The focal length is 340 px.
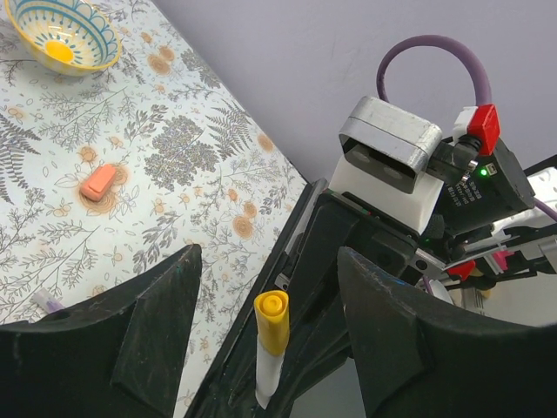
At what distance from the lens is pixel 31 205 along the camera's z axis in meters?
0.34

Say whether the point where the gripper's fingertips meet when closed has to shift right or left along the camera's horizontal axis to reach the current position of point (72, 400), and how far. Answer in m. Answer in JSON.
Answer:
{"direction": "left", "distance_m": 0.034}

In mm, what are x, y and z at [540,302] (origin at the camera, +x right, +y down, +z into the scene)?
(1814, 611, 2279)

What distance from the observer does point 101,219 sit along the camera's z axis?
38.9 centimetres

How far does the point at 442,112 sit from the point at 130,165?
1.720ft

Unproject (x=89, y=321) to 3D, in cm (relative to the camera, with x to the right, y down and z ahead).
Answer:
(-3.6, 2.1, 6.6)

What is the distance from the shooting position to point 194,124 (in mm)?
566

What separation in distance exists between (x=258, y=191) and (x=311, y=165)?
194mm

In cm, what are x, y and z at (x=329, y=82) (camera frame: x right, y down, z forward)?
(10.9, -24.4, 64.0)

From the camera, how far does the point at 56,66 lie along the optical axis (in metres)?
0.39

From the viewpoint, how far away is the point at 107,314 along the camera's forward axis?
0.240ft

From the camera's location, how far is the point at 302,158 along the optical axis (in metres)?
0.75

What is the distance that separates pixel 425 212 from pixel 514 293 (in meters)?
2.91

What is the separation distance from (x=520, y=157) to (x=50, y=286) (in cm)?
72.8

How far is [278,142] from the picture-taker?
74.8 cm

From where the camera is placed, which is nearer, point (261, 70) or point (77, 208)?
point (77, 208)

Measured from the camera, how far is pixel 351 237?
0.19 m

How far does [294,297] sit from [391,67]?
53.4 centimetres

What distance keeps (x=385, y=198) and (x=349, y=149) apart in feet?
0.11

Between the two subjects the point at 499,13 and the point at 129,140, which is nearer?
the point at 129,140

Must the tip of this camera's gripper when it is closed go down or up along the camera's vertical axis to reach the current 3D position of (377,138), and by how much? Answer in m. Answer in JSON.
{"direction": "up", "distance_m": 0.051}

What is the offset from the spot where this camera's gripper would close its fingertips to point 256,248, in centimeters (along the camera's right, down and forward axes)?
(-2.3, 4.0, 39.6)

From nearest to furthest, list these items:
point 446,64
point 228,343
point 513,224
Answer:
point 513,224
point 228,343
point 446,64

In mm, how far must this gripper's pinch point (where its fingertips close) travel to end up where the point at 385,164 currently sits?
73

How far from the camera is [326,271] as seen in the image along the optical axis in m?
0.19

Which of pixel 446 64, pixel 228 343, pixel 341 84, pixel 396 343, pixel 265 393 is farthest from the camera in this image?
pixel 341 84

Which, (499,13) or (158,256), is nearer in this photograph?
(158,256)
